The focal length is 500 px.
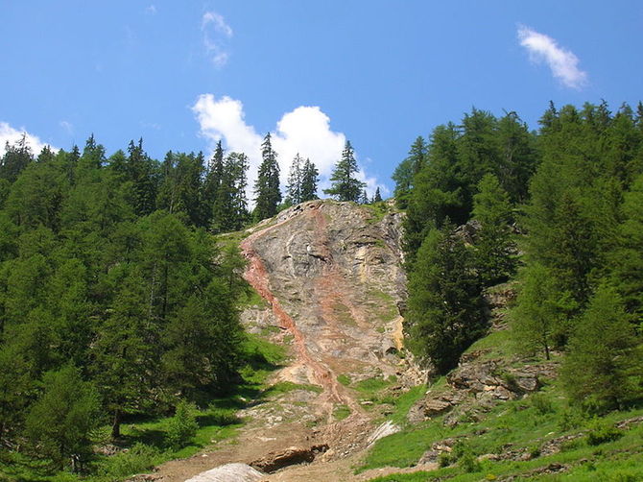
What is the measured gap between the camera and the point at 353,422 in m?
38.4

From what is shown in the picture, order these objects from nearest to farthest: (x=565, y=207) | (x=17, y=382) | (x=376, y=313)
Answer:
(x=17, y=382) → (x=565, y=207) → (x=376, y=313)

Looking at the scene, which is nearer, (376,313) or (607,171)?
(607,171)

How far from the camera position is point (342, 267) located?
77750 mm

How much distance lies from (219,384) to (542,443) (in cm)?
3218

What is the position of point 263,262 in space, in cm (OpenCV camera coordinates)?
(-910, 339, 7912)

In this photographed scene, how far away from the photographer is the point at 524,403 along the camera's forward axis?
26.9 metres

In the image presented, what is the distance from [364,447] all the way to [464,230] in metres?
31.9

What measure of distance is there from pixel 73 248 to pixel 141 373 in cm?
2363

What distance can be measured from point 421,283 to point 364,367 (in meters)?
15.6

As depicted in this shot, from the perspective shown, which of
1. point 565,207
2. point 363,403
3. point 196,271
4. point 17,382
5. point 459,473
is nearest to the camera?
point 459,473

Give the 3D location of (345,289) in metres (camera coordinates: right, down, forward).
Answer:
(3.37, 6.96, 72.44)

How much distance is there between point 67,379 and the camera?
3000 centimetres

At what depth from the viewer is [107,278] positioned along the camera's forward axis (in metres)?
47.4

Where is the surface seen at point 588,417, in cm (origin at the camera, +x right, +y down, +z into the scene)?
(1134, 747, 2141)

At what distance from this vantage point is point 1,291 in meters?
39.6

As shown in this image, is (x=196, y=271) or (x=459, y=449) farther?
(x=196, y=271)

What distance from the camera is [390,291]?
7094cm

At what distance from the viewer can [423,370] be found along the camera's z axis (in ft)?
145

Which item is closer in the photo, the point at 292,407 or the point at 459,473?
the point at 459,473

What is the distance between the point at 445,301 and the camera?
41.1 meters

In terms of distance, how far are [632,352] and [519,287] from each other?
17553 mm

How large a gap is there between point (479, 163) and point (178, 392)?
159ft
